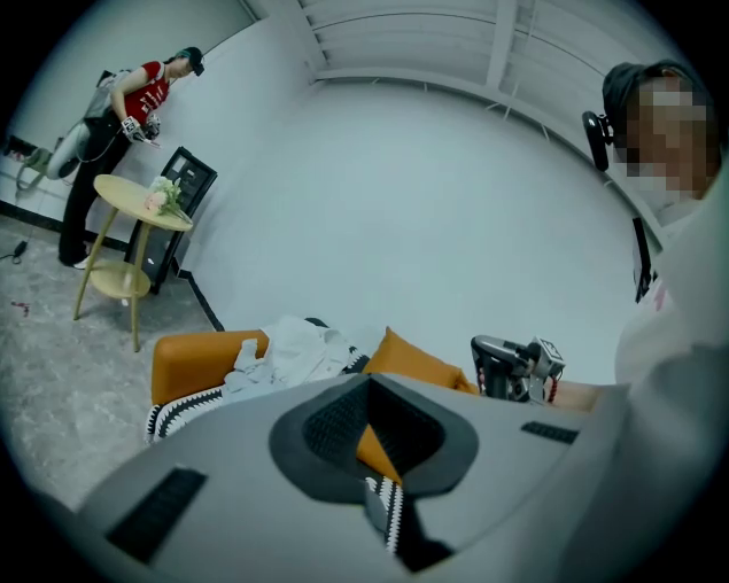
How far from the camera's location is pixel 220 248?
1.12 meters

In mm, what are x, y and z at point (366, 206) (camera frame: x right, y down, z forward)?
(11, -448, 849)

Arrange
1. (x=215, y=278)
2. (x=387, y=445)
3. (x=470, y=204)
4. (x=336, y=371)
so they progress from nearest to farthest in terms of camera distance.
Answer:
(x=387, y=445), (x=336, y=371), (x=470, y=204), (x=215, y=278)

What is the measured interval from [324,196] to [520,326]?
1211 mm

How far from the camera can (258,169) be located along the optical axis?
115.4cm

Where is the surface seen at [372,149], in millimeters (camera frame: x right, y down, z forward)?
(47, -891, 905)

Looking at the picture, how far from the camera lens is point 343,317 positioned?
0.79m

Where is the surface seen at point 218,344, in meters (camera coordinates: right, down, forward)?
(-0.405, 0.149, 0.389)

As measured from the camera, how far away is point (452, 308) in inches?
26.96

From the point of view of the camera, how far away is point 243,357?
0.44 metres

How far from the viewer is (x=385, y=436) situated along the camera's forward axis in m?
0.09

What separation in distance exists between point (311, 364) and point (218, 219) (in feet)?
5.11

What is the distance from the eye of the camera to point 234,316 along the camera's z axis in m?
0.98

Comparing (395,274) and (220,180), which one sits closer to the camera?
(395,274)

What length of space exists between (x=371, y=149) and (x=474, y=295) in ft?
3.40

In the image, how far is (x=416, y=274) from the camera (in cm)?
74.1

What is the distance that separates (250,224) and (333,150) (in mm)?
768

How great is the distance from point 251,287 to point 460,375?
46.65 inches

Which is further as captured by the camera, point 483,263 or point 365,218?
point 365,218

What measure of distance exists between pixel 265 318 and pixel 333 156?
3.639ft

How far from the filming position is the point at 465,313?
0.67 m

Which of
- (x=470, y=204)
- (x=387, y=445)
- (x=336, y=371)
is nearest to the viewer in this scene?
(x=387, y=445)
